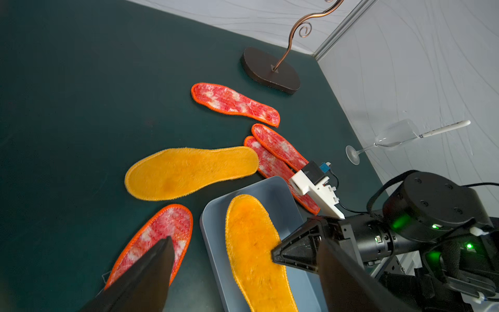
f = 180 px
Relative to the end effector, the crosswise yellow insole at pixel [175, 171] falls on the left.
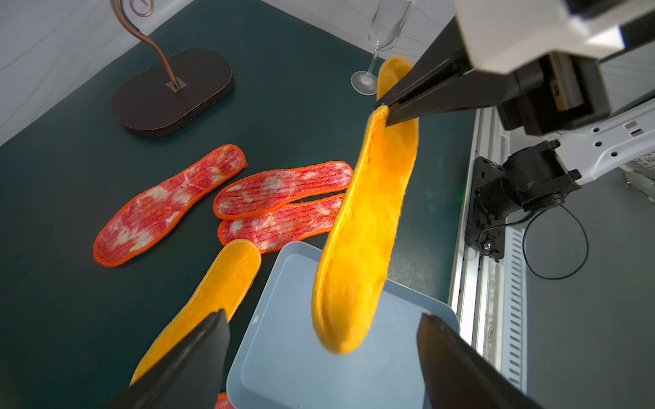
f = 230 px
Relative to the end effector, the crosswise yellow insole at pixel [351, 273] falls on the right.
